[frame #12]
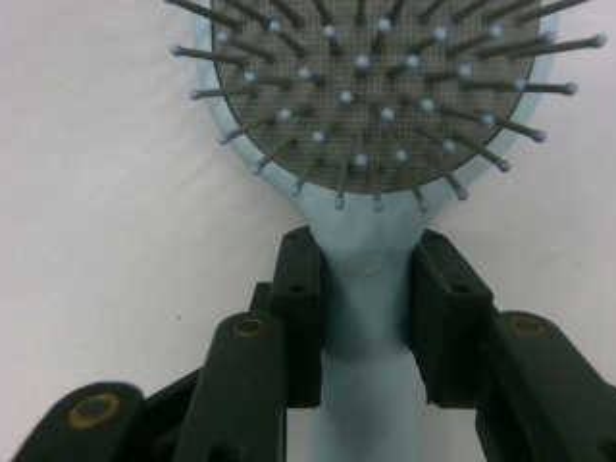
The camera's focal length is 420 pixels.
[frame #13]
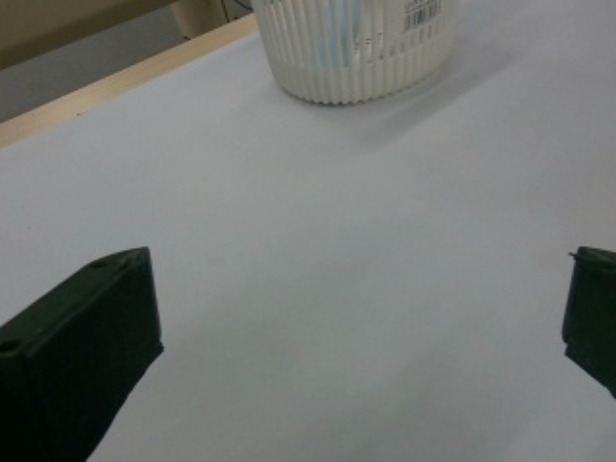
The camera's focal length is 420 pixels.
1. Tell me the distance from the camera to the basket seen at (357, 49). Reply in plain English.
Estimated at 0.269 metres.
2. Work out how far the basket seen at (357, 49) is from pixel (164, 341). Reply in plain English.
It comes to 0.209 metres.
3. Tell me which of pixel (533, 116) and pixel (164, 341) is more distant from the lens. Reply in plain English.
Pixel (533, 116) is the more distant one.
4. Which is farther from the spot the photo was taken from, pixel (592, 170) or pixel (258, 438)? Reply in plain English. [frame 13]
Pixel (592, 170) is the farther one.
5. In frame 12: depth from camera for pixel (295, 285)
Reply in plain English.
Close to 0.075 metres.
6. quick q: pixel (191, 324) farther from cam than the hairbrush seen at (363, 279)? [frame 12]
Yep
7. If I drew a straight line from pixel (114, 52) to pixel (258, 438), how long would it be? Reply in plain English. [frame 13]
About 2.436 metres.
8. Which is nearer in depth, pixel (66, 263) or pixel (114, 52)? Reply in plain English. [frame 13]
Closer: pixel (66, 263)
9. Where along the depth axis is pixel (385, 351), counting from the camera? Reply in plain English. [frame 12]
Around 0.088 metres.
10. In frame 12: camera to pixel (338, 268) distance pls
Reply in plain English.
0.085 metres.
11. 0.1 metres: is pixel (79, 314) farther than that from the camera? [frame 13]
Nope
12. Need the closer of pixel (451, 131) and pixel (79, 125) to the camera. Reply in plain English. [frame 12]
The nearer one is pixel (451, 131).
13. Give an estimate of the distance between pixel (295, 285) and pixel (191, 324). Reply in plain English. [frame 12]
Around 0.054 metres, point to point.
